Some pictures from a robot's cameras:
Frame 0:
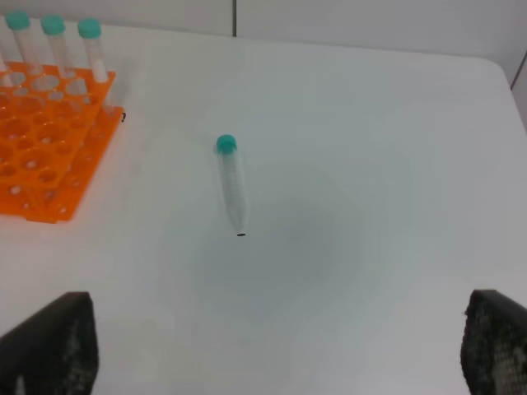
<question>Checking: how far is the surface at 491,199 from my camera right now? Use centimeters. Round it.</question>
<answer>It's about 51 centimetres away.</answer>
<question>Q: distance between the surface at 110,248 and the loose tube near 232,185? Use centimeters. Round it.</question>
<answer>roughly 13 centimetres</answer>
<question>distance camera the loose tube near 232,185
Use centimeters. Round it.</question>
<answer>Estimated at 51 centimetres.</answer>
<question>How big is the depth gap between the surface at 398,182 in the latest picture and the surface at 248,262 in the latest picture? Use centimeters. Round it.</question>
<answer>Estimated 7 centimetres.</answer>
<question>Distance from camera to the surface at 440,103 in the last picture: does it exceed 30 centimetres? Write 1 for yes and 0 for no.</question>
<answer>1</answer>
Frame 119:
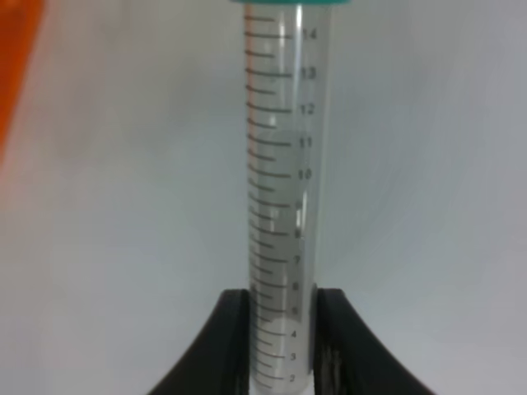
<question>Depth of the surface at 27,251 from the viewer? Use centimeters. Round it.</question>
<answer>I'd say 30 centimetres.</answer>
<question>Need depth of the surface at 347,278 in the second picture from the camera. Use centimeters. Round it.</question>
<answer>The surface at 347,278 in the second picture sits about 31 centimetres away.</answer>
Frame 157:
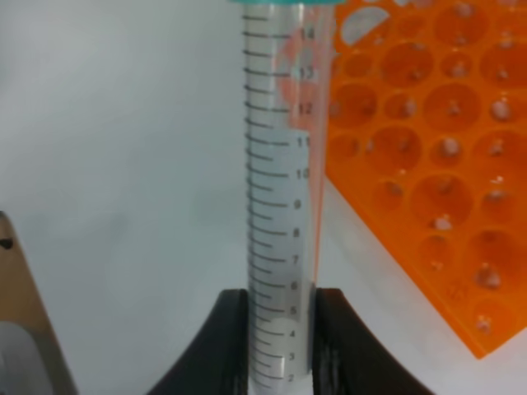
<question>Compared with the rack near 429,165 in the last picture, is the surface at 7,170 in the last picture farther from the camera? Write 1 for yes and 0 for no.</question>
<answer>1</answer>
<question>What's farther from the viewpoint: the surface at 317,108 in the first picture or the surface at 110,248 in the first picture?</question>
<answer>The surface at 317,108 in the first picture is the farther one.</answer>
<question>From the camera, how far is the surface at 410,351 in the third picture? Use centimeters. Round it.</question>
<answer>Its depth is about 28 centimetres.</answer>
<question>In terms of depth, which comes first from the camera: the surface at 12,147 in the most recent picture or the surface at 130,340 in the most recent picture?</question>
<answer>The surface at 130,340 in the most recent picture is closer to the camera.</answer>
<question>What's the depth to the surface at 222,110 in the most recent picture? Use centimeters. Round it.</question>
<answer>Roughly 36 centimetres.</answer>
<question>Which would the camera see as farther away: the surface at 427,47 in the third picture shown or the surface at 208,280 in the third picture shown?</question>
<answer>The more distant is the surface at 208,280 in the third picture shown.</answer>
